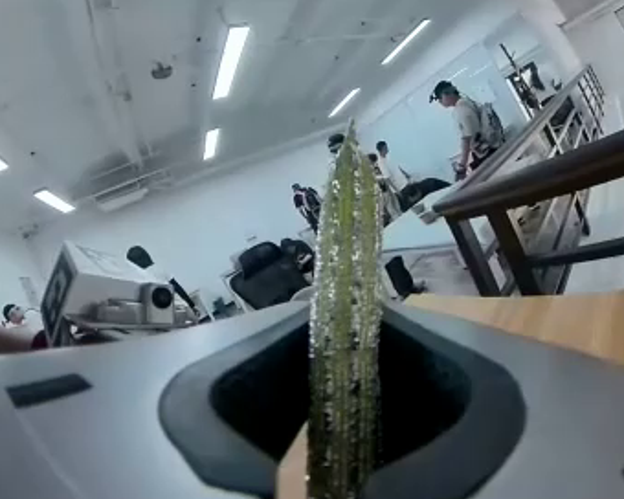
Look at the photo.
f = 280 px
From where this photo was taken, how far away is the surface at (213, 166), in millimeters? The camera is 5170 mm from the surface at (213, 166).
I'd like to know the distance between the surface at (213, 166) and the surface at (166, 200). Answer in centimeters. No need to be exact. Roughly 116 cm in a straight line.
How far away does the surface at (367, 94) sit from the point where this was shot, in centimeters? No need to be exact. The camera is 533 cm from the surface at (367, 94).
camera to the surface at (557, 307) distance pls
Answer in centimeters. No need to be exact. It's about 48 cm away.
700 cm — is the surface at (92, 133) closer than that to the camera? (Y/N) Y
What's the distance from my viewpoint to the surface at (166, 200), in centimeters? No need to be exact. Close to 513 cm.
